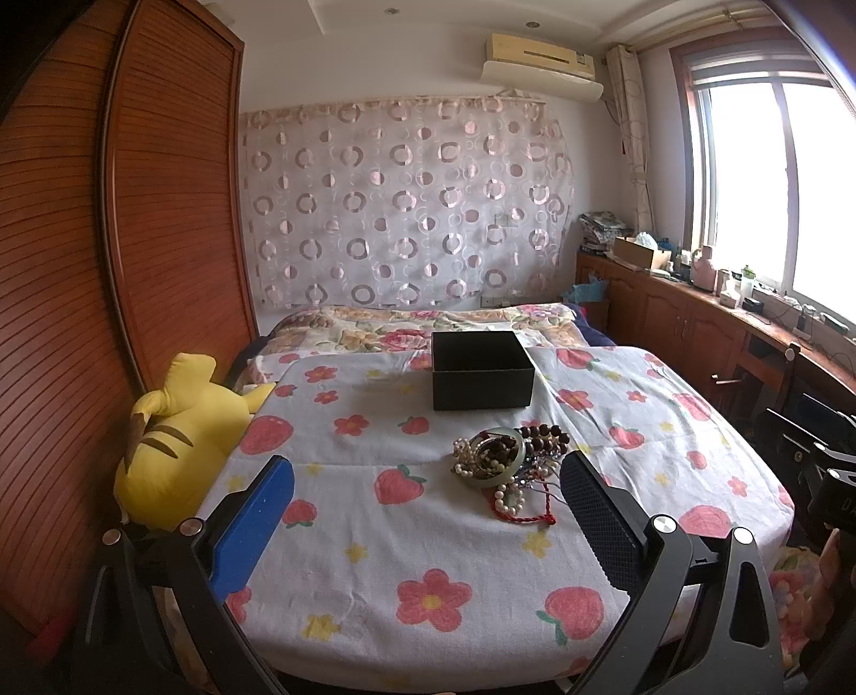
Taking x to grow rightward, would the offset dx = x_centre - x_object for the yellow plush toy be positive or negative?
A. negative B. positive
B. positive
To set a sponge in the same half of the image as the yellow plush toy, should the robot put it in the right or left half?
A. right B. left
B. left
